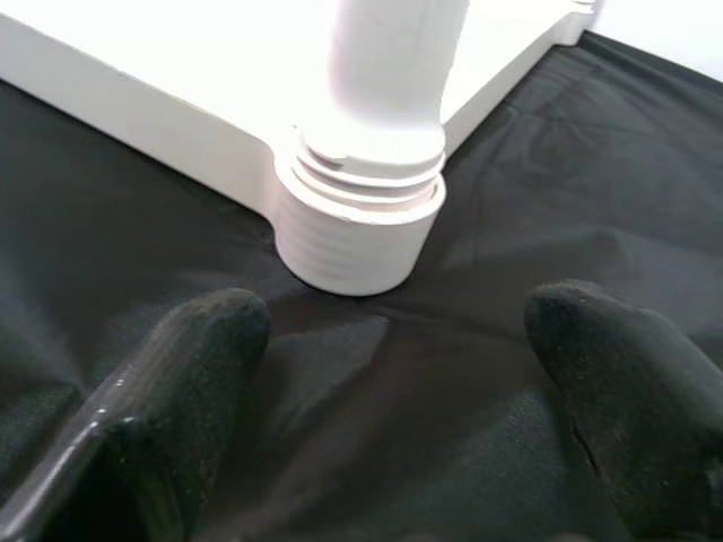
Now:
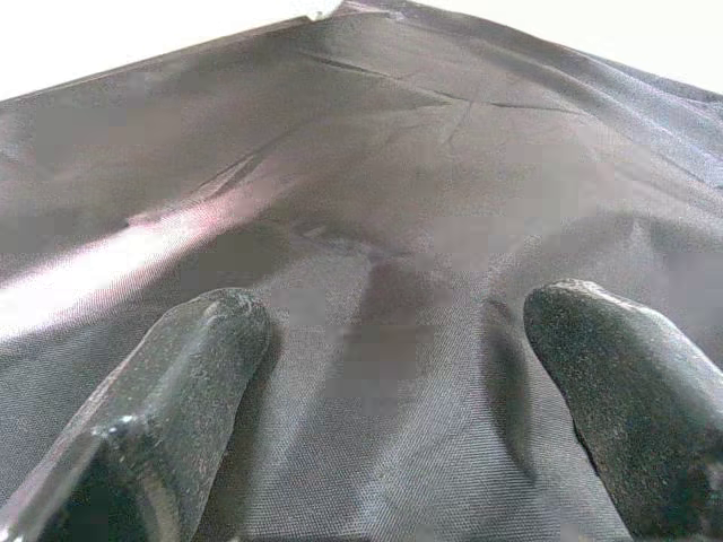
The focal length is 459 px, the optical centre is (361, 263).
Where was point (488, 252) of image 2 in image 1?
hidden
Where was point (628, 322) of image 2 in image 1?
on the gripper
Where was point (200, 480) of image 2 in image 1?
on the gripper
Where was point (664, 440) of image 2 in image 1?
on the gripper
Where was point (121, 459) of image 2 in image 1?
on the gripper
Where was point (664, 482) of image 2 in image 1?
on the gripper
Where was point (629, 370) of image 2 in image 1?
on the gripper
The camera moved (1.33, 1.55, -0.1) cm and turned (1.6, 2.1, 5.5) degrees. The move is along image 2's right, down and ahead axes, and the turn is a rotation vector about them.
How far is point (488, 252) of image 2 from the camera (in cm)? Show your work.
Same point in image 1: hidden, so can't triangulate
Estimated depth ≈ 13.3 cm
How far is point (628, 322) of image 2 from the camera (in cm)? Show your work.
Same point in image 1: it moves with the camera, so can't triangulate
Estimated depth ≈ 7.2 cm
